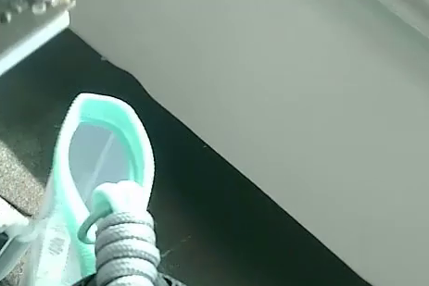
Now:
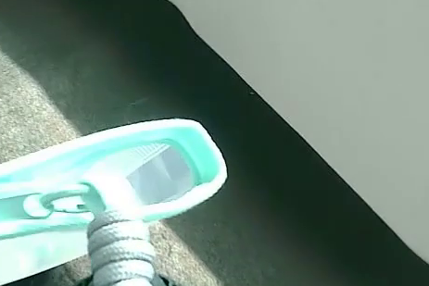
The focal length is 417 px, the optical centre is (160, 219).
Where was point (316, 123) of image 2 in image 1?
[262, 170]
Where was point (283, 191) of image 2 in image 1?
[239, 233]
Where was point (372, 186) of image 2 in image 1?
[318, 223]
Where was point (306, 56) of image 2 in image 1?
[246, 114]
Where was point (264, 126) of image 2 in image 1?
[218, 175]
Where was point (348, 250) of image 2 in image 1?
[304, 284]
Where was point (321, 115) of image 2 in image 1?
[266, 163]
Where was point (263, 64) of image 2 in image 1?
[211, 121]
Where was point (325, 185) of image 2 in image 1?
[277, 226]
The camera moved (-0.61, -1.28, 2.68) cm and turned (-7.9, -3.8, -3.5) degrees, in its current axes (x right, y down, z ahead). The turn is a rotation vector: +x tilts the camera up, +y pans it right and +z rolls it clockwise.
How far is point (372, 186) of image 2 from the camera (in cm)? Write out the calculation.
In image 1: (318, 223)
Lens distortion: small
With the camera's turn undone = (318, 223) rotated by (7.9, 3.8, 3.5) degrees = (353, 175)
Disparity in x = 353 - 372 = -19 px
Pixels from centre = 353 - 160 = 193 px
Depth = (focal length × move right - pixels from centre × move ahead) / disparity = (417 × (-0.61) - 193 × 2.68) / (-19) = (-254.37 - 517.24) / (-19) = -771.61 / (-19) = 40.6 cm
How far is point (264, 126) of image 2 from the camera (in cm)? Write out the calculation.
In image 1: (218, 175)
Lens distortion: small
With the camera's turn undone = (218, 175) rotated by (7.9, 3.8, 3.5) degrees = (253, 119)
Disparity in x = 253 - 264 = -11 px
Pixels from centre = 253 - 160 = 93 px
Depth = (focal length × move right - pixels from centre × move ahead) / disparity = (417 × (-0.61) - 93 × 2.68) / (-11) = (-254.37 - 249.24) / (-11) = -503.61 / (-11) = 45.8 cm
